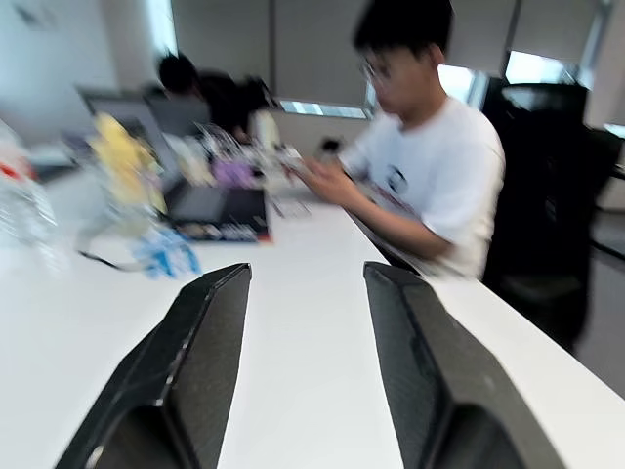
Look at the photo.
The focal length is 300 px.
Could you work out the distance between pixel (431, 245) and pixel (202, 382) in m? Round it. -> 0.64 m.
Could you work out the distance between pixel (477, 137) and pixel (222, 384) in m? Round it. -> 0.71 m.
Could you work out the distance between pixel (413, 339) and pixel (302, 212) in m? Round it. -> 0.62 m.
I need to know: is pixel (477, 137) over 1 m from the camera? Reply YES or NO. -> NO.
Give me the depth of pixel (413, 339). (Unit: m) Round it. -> 0.06 m.
